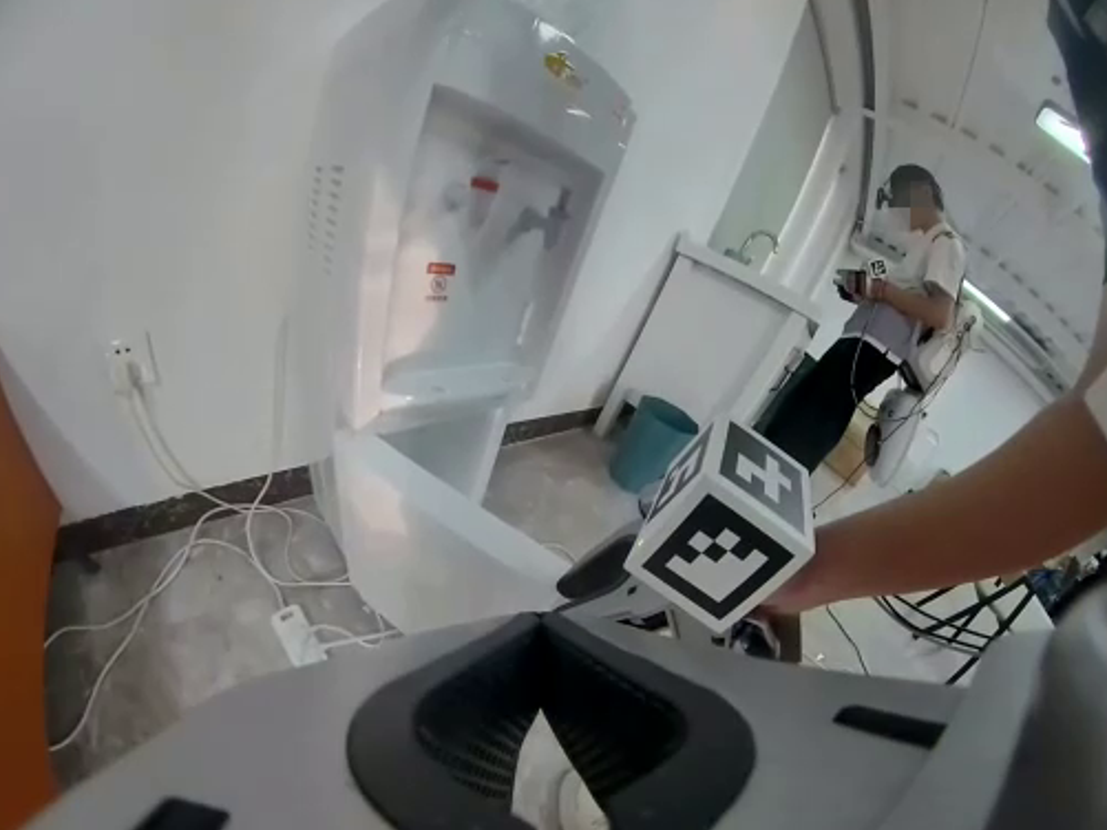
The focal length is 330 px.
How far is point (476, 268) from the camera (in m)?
0.355
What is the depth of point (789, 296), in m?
0.773
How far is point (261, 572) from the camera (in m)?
0.533
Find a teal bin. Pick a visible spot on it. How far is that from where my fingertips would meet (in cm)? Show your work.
Where the fingertips would meet: pixel (559, 609), depth: about 11.0 cm
Teal bin: pixel (659, 429), depth: about 99.0 cm
Forward = object depth - fingertip depth = 99.0 - 11.0 = 88.0 cm
Right of the fingertips: about 36.9 cm
Down from the fingertips: about -13.5 cm
Distance = sqrt(forward^2 + right^2 + down^2) = sqrt(88.0^2 + 36.9^2 + (-13.5)^2) = 96.4 cm
